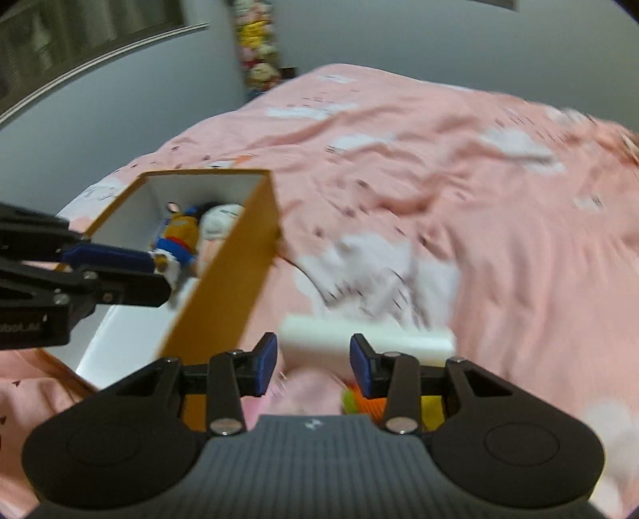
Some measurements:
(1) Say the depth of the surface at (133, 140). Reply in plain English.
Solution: From the lens, the surface at (133, 140) is about 1.30 m away.
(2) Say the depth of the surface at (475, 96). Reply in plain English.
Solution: From the lens, the surface at (475, 96) is about 0.56 m away.
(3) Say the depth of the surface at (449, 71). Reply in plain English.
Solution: From the lens, the surface at (449, 71) is about 1.39 m away.
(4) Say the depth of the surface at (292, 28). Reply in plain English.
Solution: From the lens, the surface at (292, 28) is about 1.54 m away.
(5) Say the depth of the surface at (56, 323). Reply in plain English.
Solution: From the lens, the surface at (56, 323) is about 0.08 m away.
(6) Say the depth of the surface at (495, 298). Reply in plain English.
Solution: From the lens, the surface at (495, 298) is about 0.23 m away.
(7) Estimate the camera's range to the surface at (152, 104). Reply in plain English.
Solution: The range from the camera to the surface at (152, 104) is 1.31 m.
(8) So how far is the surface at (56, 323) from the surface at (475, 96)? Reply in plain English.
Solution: The segment joining the surface at (56, 323) and the surface at (475, 96) has a length of 0.81 m.
